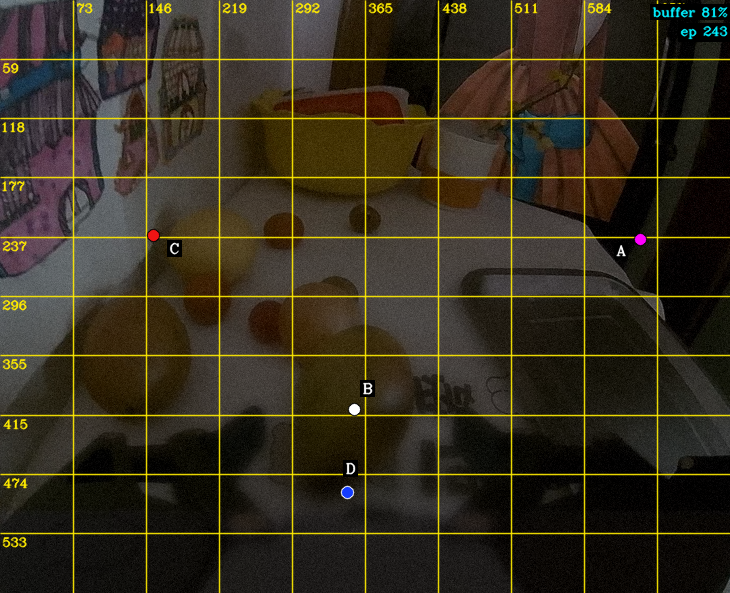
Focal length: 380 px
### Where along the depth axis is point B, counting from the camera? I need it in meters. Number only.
0.137

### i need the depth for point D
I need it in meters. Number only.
0.152

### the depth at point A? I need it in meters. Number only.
0.935

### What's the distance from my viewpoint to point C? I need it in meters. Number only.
0.223

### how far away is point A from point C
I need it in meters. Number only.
1.220

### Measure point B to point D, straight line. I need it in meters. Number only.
0.047

